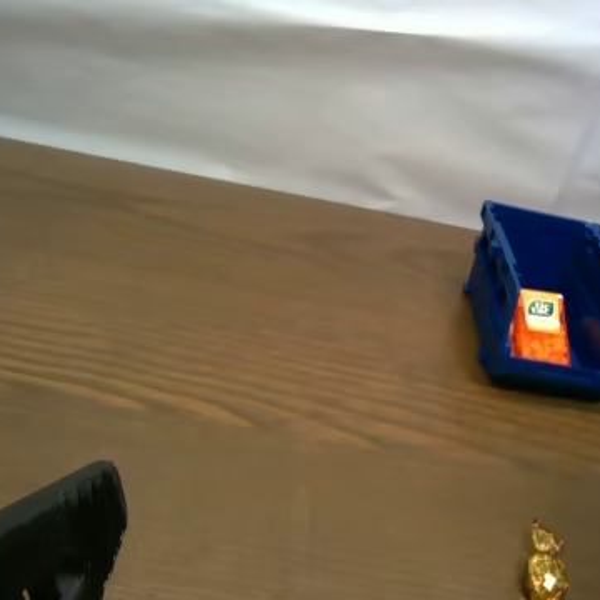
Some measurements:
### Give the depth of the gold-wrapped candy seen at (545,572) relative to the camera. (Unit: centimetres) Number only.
26.1

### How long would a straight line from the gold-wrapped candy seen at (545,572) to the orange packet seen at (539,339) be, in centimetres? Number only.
16.6

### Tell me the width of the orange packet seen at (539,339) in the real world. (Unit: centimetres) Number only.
3.9

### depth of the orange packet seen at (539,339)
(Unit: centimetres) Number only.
38.5

